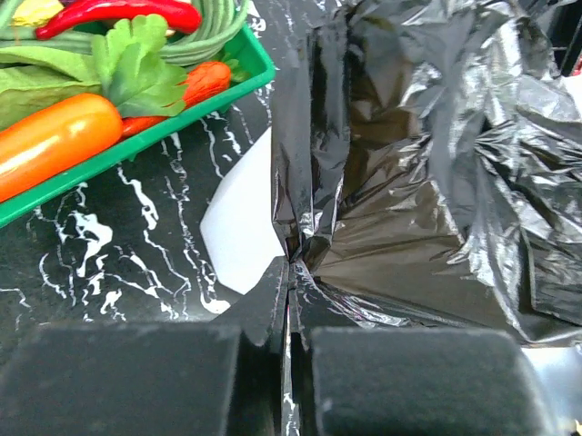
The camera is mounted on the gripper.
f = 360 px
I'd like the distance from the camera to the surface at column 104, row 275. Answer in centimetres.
31.8
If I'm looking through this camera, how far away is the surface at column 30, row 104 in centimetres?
25.5
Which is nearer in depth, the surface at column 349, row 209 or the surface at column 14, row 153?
surface at column 349, row 209
